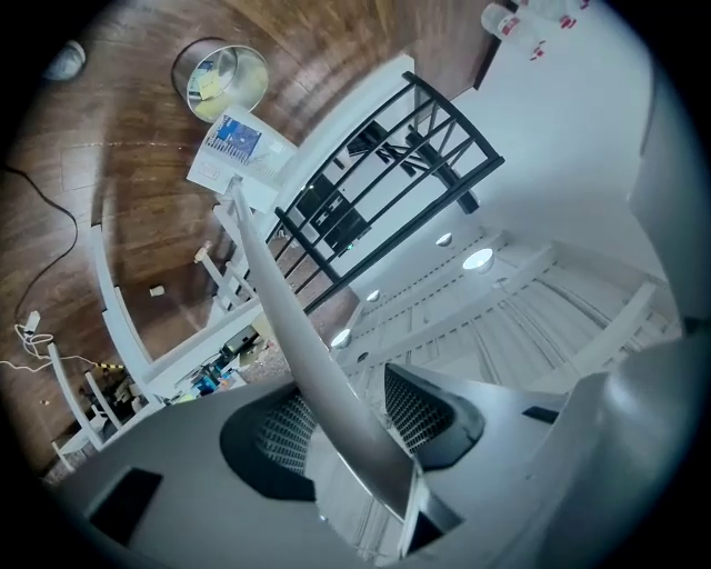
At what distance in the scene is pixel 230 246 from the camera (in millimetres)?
1316

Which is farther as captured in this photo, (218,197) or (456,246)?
(456,246)

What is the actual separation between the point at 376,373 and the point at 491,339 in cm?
234.9

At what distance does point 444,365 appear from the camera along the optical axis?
197.2 centimetres

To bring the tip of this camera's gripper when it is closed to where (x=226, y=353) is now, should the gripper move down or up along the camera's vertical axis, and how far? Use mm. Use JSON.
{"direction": "down", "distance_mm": 349}

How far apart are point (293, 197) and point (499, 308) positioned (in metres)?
3.31

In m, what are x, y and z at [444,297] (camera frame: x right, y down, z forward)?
(2.259, 0.410, 3.863)

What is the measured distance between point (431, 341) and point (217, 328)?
3.32 meters

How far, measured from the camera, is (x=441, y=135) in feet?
7.45

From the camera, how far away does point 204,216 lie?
32.98 inches

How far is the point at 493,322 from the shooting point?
2167 millimetres

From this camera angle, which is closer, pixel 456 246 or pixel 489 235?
pixel 489 235

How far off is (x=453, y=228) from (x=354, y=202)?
5093 mm

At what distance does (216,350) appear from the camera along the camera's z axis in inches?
26.33

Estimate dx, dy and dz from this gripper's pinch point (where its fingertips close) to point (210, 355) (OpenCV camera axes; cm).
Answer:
(-71.7, 31.4, 52.6)

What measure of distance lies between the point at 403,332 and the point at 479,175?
3.73 metres

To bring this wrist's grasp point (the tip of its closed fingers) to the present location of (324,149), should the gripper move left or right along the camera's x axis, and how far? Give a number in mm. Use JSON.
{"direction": "left", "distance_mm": 220}

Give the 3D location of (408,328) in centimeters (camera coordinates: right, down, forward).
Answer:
(133.4, 117.7, 394.1)

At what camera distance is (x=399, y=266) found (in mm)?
5900

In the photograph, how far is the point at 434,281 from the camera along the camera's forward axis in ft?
14.36

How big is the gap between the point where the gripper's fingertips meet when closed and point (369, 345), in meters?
4.84

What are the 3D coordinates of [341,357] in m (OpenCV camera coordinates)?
(-0.374, 2.269, 4.692)

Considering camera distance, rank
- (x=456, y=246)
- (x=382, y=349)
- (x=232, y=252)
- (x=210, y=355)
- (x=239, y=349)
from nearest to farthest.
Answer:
1. (x=210, y=355)
2. (x=239, y=349)
3. (x=232, y=252)
4. (x=382, y=349)
5. (x=456, y=246)

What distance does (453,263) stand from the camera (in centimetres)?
479.8

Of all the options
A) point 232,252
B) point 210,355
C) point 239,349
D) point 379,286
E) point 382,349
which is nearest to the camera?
point 210,355

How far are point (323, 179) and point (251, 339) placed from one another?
577.7 cm

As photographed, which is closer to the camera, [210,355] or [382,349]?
[210,355]
